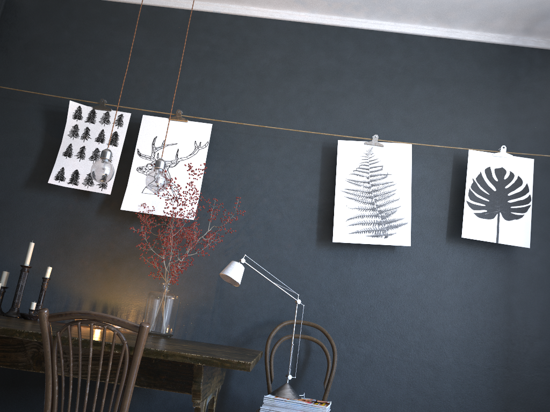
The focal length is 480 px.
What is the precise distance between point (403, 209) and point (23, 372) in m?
2.45

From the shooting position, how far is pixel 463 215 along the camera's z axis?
2979mm

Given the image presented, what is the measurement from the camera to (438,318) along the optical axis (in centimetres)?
283

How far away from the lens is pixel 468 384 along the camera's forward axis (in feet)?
8.97

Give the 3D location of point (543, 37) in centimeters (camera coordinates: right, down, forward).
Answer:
(182, -120, 322)

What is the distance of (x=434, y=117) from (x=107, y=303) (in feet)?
7.84

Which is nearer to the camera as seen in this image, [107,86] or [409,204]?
[409,204]

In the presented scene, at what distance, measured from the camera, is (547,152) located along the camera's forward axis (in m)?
3.08

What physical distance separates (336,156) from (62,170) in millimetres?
1730

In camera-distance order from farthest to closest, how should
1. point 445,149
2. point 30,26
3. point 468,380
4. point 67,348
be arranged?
point 30,26, point 445,149, point 468,380, point 67,348

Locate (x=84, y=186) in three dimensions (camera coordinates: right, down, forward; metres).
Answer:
(-1.18, -0.17, 2.95)

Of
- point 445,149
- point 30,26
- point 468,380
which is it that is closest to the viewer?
point 468,380

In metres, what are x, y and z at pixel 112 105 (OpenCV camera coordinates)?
(-1.05, -0.70, 3.07)

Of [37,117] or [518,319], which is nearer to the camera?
[518,319]

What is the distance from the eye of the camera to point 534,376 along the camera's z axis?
2.74 metres

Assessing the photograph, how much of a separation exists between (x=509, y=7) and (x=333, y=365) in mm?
2459

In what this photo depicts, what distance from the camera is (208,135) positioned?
303cm

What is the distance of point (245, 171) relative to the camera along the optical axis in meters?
3.07

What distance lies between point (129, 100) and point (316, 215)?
147cm

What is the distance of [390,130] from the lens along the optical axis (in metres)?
3.12

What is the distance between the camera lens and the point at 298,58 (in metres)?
3.26

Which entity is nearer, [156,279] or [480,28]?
[156,279]

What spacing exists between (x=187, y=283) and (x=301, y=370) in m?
0.85
